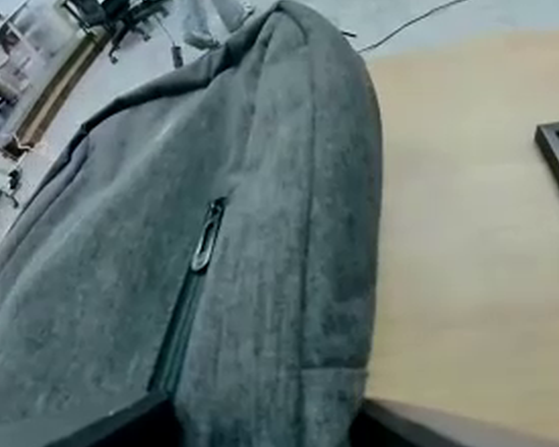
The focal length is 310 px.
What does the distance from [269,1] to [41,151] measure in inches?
79.71

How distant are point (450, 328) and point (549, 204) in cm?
9.6

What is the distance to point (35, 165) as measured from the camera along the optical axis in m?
2.011

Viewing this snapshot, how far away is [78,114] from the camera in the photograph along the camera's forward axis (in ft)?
6.549

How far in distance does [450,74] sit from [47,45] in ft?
14.334

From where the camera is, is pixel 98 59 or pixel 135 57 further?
pixel 98 59

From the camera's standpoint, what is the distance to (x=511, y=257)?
14.8 centimetres

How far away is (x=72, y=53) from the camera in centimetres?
265.5

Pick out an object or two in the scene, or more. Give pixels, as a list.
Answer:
- backpack (236, 242)

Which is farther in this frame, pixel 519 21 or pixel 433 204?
pixel 519 21

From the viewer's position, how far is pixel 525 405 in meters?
0.112

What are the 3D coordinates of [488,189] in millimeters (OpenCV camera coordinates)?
(128, -22, 170)

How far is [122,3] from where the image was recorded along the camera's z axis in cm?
185.4

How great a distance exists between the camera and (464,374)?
132 millimetres

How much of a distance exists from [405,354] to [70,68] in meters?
3.693

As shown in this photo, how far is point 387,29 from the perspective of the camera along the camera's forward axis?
0.975 metres

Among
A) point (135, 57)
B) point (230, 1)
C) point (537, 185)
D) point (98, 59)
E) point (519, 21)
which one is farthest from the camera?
point (98, 59)

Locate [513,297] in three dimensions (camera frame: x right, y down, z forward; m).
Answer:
(0.124, 0.037, 0.138)
